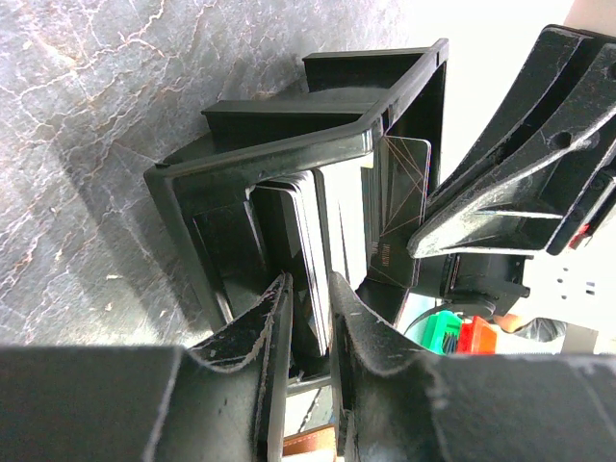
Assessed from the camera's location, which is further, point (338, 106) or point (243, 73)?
point (243, 73)

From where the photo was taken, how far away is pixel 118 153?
0.417 ft

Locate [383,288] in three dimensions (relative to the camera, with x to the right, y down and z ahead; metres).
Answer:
(0.040, 0.032, 0.214)

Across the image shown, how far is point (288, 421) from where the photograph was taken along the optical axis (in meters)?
0.285

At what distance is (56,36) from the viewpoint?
0.343 feet

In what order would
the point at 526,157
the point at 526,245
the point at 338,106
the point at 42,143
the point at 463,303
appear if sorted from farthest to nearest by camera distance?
the point at 463,303
the point at 526,245
the point at 526,157
the point at 338,106
the point at 42,143

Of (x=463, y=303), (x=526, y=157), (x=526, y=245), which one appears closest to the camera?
(x=526, y=157)

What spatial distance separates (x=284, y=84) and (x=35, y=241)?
0.148 metres

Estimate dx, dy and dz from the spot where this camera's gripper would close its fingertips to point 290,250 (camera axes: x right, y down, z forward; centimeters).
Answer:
(-0.6, -1.3, -1.4)

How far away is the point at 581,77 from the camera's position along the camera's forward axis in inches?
6.72

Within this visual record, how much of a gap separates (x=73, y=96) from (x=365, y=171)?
0.113m

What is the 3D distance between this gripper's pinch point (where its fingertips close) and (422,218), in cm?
7.2

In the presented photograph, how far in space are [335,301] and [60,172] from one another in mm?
90

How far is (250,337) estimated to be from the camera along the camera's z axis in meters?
0.084

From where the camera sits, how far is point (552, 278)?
413 millimetres

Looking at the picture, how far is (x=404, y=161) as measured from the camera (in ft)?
0.589

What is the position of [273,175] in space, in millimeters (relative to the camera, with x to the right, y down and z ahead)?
(-12, -17, 117)

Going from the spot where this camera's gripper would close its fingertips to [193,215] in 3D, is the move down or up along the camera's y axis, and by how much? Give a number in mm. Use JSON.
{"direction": "up", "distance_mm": 25}

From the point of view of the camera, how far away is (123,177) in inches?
5.11

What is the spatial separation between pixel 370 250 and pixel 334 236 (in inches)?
2.10

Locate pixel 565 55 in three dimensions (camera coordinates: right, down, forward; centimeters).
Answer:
(11.4, -8.0, 17.0)

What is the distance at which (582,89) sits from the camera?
163 mm

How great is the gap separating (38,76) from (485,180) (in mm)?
174

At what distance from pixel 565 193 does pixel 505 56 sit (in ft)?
1.612

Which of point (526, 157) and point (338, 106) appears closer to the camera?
point (338, 106)

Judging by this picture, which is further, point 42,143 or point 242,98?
point 242,98

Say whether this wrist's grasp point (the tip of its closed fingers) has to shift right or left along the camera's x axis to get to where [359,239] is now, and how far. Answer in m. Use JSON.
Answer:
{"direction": "right", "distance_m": 0.024}
